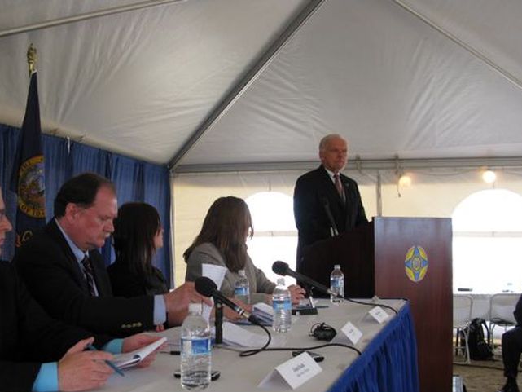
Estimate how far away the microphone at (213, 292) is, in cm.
153.2
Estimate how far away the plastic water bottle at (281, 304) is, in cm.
199.5
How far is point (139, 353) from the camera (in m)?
1.31
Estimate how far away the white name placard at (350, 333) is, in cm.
168.1
